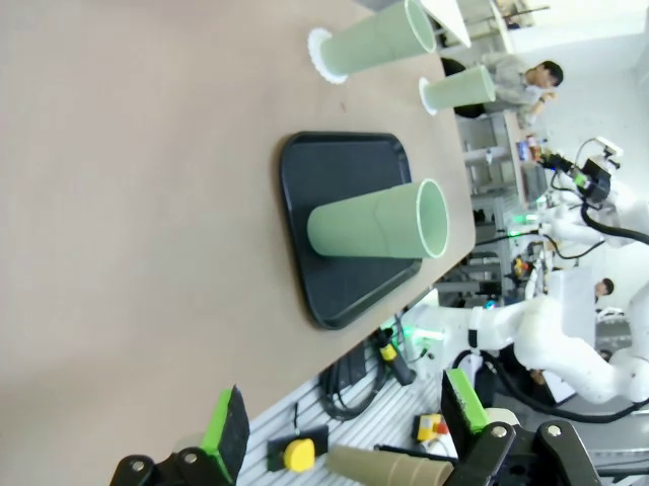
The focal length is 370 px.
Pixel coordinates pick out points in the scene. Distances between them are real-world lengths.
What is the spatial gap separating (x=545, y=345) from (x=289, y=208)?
0.660m

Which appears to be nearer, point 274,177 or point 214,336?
point 214,336

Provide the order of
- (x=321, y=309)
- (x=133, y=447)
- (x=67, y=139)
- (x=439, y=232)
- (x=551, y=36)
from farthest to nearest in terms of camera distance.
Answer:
(x=551, y=36) → (x=321, y=309) → (x=439, y=232) → (x=133, y=447) → (x=67, y=139)

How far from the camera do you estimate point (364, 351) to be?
78.9 centimetres

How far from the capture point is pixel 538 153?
216.4 centimetres

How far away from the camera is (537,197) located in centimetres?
201.0

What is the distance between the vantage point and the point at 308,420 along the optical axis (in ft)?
2.143

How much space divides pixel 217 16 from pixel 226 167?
0.191 metres

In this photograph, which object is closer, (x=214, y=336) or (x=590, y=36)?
(x=214, y=336)

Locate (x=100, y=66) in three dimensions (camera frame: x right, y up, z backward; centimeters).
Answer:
(-20.4, 16.6, -26.3)

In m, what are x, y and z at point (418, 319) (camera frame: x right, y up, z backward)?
(0.254, -0.193, -0.969)

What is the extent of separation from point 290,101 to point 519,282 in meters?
2.146

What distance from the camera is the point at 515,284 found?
212.9cm

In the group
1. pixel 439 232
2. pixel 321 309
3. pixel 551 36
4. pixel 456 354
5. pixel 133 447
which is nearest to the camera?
pixel 133 447

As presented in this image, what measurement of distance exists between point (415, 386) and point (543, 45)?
3608 mm

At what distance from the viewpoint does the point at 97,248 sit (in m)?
0.266

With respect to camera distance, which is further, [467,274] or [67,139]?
[467,274]

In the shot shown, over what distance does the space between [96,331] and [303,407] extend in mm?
471

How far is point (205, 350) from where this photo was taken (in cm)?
34.2

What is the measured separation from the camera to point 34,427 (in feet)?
0.660

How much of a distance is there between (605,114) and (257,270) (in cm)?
500.7

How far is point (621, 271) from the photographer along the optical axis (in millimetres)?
3628

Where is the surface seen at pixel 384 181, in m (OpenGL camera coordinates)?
(0.103, 0.114, -0.619)
